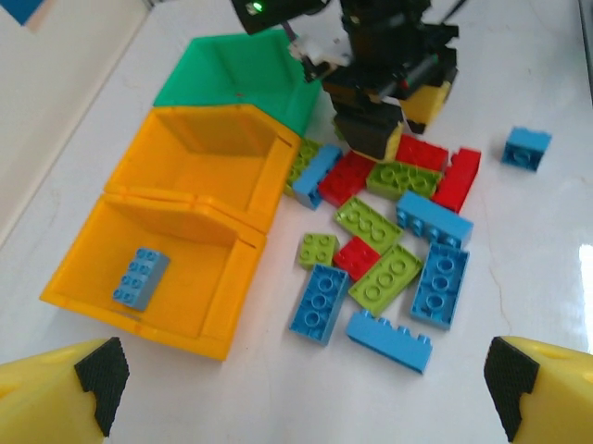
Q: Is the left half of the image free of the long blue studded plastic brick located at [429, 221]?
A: yes
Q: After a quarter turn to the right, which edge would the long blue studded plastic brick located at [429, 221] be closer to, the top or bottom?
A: bottom
